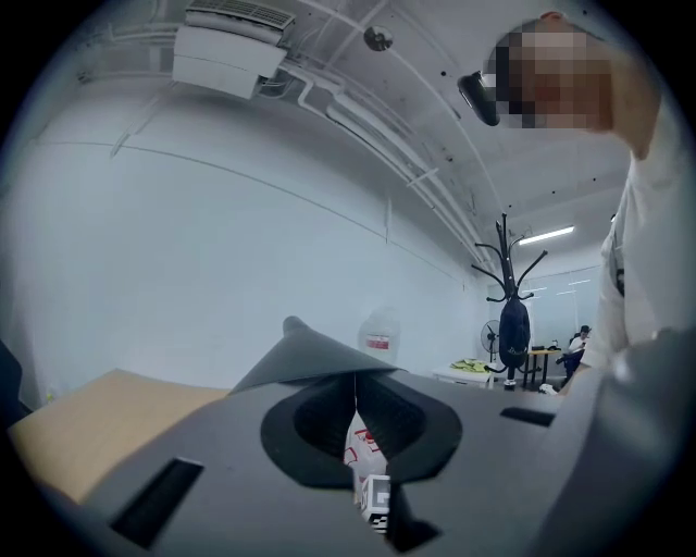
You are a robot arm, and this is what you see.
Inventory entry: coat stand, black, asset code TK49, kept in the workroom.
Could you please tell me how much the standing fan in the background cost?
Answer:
I'm sorry, but the photo can't show what the fan cost.
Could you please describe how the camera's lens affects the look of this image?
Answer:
The image has a strong wide-angle, fisheye-like distortion, with dark, rounded corners.
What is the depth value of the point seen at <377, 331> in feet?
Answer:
4.0
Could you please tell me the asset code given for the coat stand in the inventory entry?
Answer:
The asset code given for the coat stand is TK49.
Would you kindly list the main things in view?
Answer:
Gripper, wooden table, coat stand, fan, air conditioner, pipes, people.
